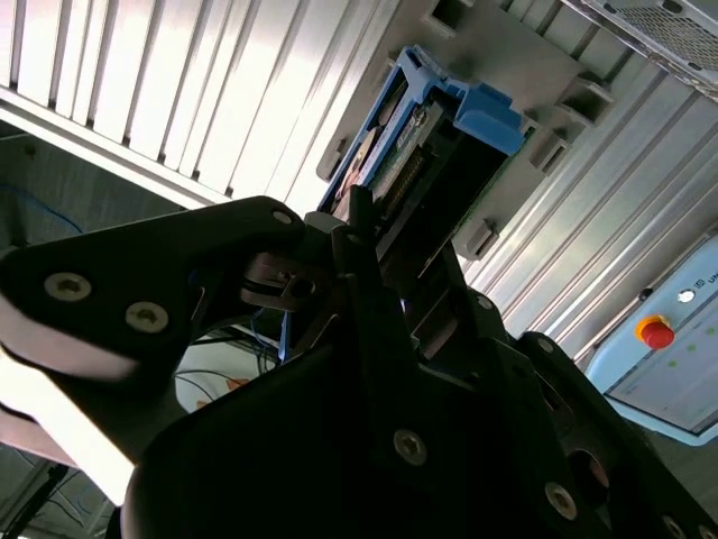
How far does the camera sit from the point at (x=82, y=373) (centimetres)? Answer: 6.8
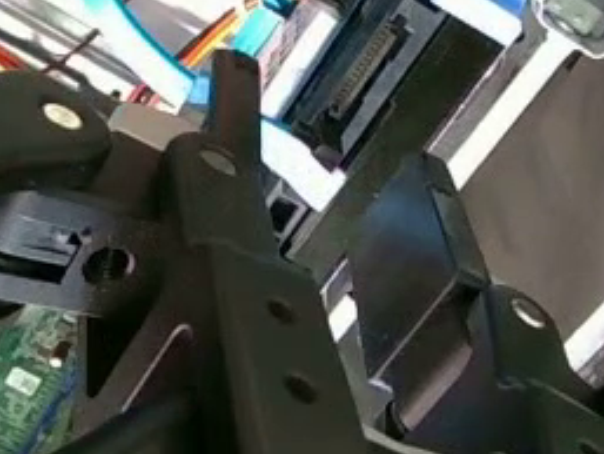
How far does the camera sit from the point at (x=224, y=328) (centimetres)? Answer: 8.6
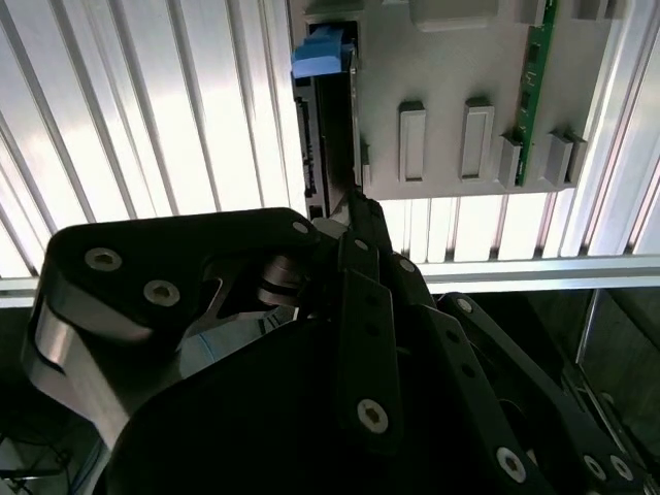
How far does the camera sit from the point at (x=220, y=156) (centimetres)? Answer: 32.6
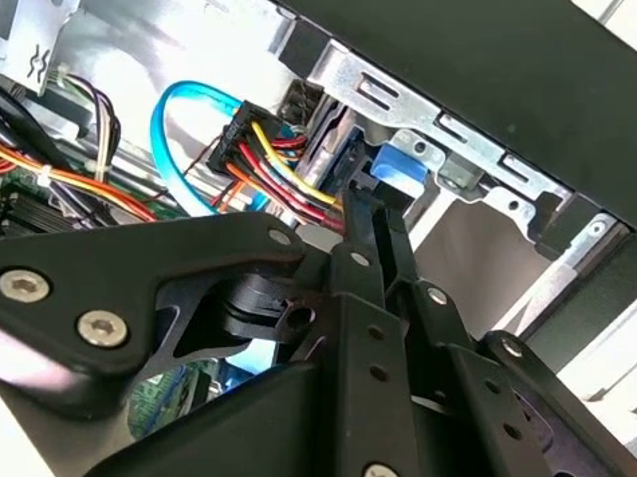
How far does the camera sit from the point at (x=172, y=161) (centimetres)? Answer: 16.2
